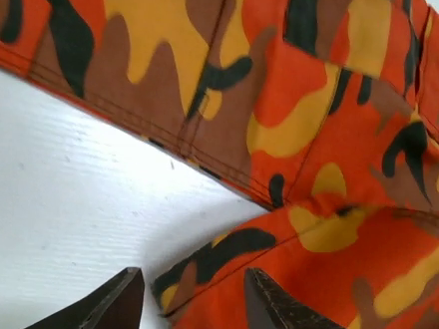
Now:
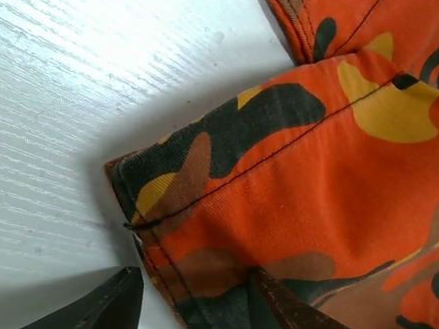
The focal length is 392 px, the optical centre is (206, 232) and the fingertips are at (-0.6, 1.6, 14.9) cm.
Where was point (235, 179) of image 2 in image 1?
[213, 286]
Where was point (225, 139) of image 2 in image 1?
[206, 263]
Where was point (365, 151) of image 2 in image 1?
[307, 262]
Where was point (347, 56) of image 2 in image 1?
[300, 202]
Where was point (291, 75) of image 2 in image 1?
[251, 222]
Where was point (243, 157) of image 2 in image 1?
[217, 272]
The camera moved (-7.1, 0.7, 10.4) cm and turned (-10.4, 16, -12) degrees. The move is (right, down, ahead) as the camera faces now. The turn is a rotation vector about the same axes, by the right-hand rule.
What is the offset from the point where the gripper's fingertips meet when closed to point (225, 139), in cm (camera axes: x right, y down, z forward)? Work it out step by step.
Match in image 1: (206, 263)
Lens distortion: small
Corrected for the turn = (206, 263) rotated by (10.4, -16, 12) degrees = (95, 179)
Disparity in x = 95 - 225 = -130 px
Pixels from centre = 95 - 206 = -111 px
Depth = (focal length * move right - pixels from centre * move ahead) / disparity = (392 * (-7.1) - (-111) * 10.4) / (-130) = (-2783.2 - (-1154.4)) / (-130) = -1628.8 / (-130) = 12.5 cm
Right of the camera = (x - centre x) * depth / focal length = (225 - 206) * 12.5 / 392 = 0.6 cm
Down from the camera = (y - centre y) * depth / focal length = (139 - 232) * 12.5 / 392 = -3.0 cm
From the fingertips = (right, down, depth) - fingertips = (0.6, -3.0, 12.5) - (-0.6, 1.6, 14.9) = (1.2, -4.6, -2.4) cm
Between the fingers? no
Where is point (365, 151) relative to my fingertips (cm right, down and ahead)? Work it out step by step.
Match in image 1: (307, 262)
Lens distortion: small
Corrected for the turn = (307, 262) rotated by (10.4, -16, 12) degrees = (195, 199)
Disparity in x = 195 - 365 = -170 px
Pixels from centre = 195 - 206 = -11 px
Depth = (focal length * move right - pixels from centre * move ahead) / disparity = (392 * (-7.1) - (-11) * 10.4) / (-170) = (-2783.2 - (-114.4)) / (-170) = -2668.8 / (-170) = 15.7 cm
Right of the camera = (x - centre x) * depth / focal length = (365 - 206) * 15.7 / 392 = 6.4 cm
Down from the camera = (y - centre y) * depth / focal length = (151 - 232) * 15.7 / 392 = -3.2 cm
From the fingertips = (right, down, depth) - fingertips = (6.4, -3.2, 15.7) - (-0.6, 1.6, 14.9) = (7.0, -4.8, 0.8) cm
Between the fingers? no
